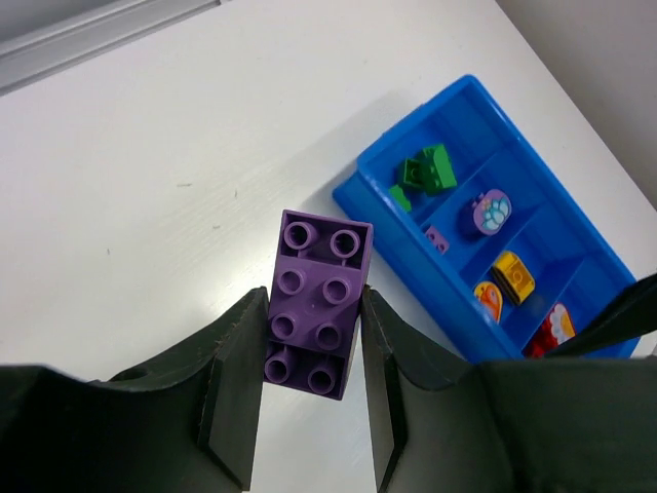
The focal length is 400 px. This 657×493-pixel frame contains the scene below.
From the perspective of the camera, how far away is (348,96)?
1.587 feet

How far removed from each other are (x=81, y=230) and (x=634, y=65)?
2.462ft

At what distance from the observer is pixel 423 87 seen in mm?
528

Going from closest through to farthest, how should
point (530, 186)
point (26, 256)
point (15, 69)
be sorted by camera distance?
point (26, 256) < point (15, 69) < point (530, 186)

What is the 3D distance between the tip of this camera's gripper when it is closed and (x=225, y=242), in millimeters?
263

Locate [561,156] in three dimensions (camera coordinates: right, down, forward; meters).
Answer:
(0.338, -0.133, 0.589)

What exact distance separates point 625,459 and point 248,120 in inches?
17.49

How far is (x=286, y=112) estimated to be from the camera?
1.475 feet

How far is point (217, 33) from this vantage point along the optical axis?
0.44m

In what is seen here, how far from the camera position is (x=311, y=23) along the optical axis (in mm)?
491

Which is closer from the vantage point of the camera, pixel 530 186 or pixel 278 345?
pixel 278 345

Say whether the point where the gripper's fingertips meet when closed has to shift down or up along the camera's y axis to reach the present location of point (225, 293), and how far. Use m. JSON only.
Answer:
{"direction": "down", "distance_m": 0.025}

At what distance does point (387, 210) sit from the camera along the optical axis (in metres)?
0.38

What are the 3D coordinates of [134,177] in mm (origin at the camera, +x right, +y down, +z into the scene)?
(-187, -66, 378)

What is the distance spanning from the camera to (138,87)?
0.40 metres

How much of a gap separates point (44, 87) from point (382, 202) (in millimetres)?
331

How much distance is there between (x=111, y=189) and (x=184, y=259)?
0.302 feet

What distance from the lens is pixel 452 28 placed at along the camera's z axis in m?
0.57

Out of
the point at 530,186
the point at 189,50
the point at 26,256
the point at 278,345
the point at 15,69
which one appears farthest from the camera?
the point at 530,186

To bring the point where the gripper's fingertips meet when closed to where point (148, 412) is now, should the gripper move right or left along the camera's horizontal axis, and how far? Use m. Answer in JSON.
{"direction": "left", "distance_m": 0.016}

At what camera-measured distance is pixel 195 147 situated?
0.41m

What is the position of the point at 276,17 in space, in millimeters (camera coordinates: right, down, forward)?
(-66, -273, 476)

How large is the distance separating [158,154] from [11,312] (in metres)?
0.18

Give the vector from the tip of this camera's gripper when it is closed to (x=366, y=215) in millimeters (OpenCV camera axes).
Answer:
(42, -51, 268)

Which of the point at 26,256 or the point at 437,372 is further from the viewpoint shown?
the point at 26,256

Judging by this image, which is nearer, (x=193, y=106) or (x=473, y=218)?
(x=193, y=106)

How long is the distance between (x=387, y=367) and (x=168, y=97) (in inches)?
16.28
